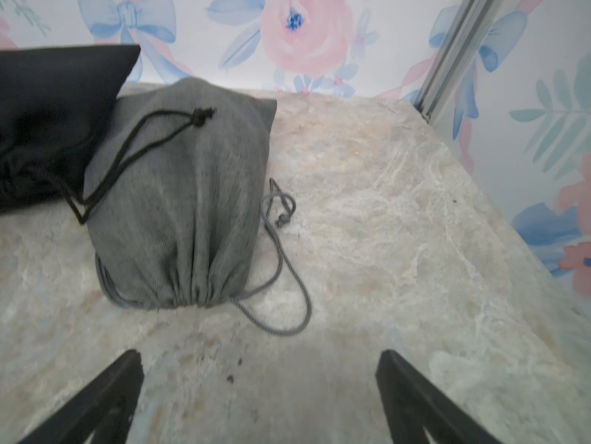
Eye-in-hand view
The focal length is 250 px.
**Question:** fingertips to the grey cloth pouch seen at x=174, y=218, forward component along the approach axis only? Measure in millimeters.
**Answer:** 80 mm.

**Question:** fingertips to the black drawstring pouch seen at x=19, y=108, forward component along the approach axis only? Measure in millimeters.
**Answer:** 137 mm.

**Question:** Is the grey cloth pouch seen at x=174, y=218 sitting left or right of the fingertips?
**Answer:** Left.

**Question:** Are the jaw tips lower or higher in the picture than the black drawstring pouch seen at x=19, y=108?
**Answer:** Lower.

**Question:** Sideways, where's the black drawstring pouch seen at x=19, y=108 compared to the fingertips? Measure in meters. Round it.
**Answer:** Left 0.18 m.

